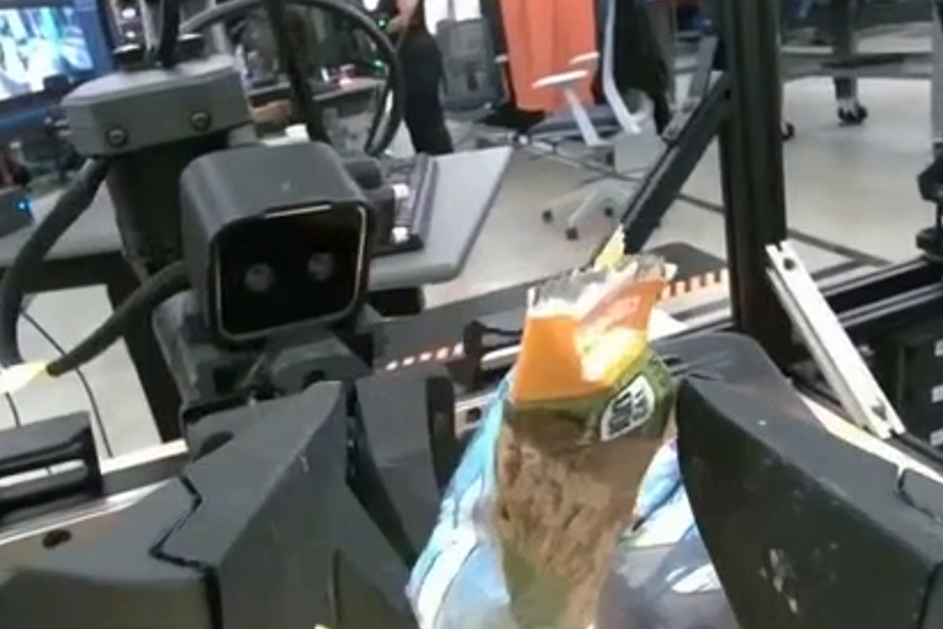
Input: alignment move for the bar (millimeters)?
Output: 6 mm right; 2 mm down
